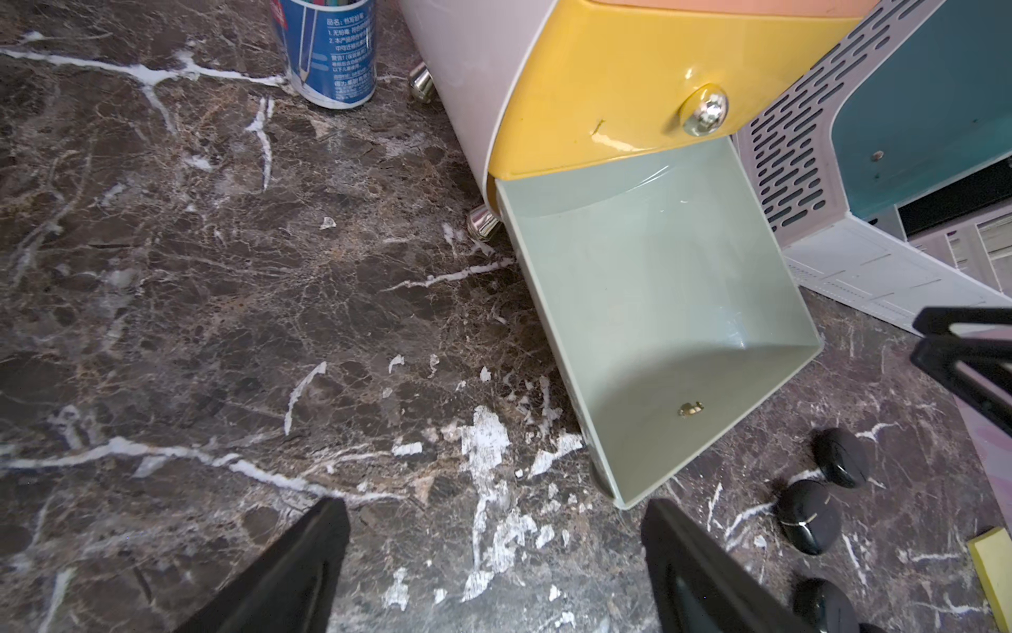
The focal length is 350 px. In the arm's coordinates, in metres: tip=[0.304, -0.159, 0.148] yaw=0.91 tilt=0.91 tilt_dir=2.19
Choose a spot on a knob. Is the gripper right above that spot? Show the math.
Knob: at (704, 108)
Spot straight below the gripper: (417, 490)
Offset right in the picture ≈ 0.107 m
Offset up in the picture ≈ 0.168 m
Picture right, in the arm's axes = (cos(yaw), sin(yaw)) = (cos(0.91), sin(0.91)) = (0.614, 0.790)
Picture up, in the arm's axes = (-sin(yaw), cos(yaw)) = (-0.790, 0.614)
Move = offset right × picture right + offset up × picture up = 0.107 × (0.614, 0.790) + 0.168 × (-0.790, 0.614) = (-0.067, 0.188) m
Target = tip + move = (0.304, -0.159) + (-0.067, 0.188) = (0.237, 0.029) m
Length of the move = √((-0.067)² + 0.188²) = 0.200 m
Lined up (within 0.02 m)? 0.200 ≥ 0.02, so no
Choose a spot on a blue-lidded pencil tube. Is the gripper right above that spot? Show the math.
Blue-lidded pencil tube: at (324, 29)
Spot straight below the gripper: (417, 490)
Offset right in the picture ≈ -0.086 m
Offset up in the picture ≈ 0.242 m
Picture right, in the arm's axes = (cos(yaw), sin(yaw)) = (cos(0.91), sin(0.91)) = (0.614, 0.790)
Picture up, in the arm's axes = (-sin(yaw), cos(yaw)) = (-0.790, 0.614)
Move = offset right × picture right + offset up × picture up = -0.086 × (0.614, 0.790) + 0.242 × (-0.790, 0.614) = (-0.244, 0.081) m
Target = tip + move = (0.304, -0.159) + (-0.244, 0.081) = (0.060, -0.078) m
Length of the move = √((-0.244)² + 0.081²) = 0.257 m
Lined up (within 0.02 m)? 0.257 ≥ 0.02, so no
